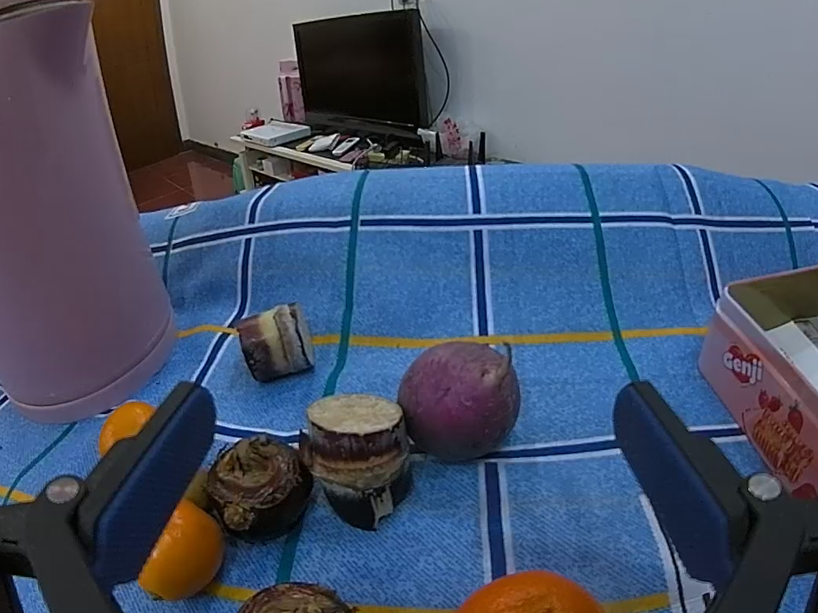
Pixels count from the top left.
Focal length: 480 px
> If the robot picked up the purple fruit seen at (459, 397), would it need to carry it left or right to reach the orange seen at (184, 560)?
left
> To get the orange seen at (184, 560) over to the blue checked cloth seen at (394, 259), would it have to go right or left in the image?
right
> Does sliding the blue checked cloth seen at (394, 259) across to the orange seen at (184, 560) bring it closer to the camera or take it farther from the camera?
closer
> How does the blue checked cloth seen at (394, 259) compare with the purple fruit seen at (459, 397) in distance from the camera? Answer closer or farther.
farther
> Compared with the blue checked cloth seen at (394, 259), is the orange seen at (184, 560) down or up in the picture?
down
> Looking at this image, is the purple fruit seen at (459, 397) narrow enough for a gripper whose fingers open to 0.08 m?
yes
